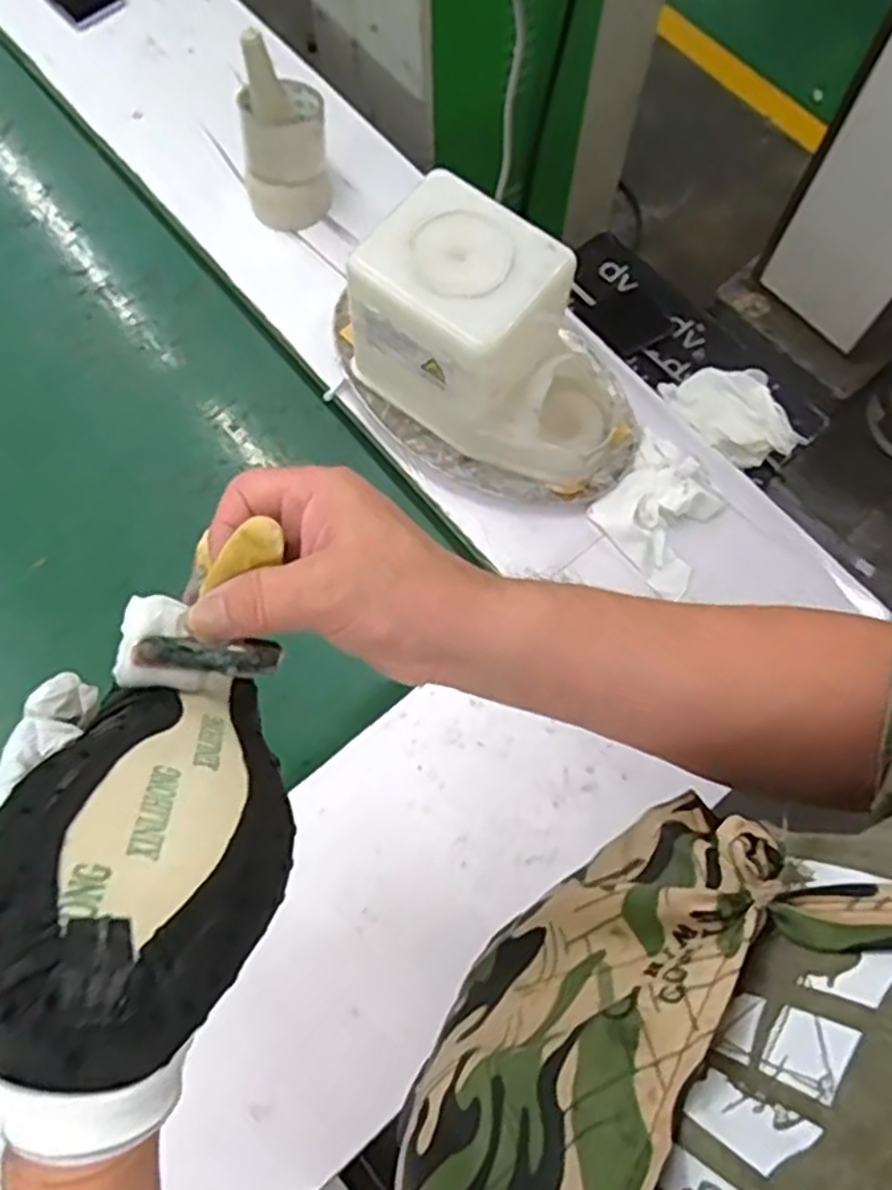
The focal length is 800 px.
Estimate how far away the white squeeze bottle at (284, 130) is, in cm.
80.3
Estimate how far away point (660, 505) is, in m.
0.723
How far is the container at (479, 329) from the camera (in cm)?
70.8
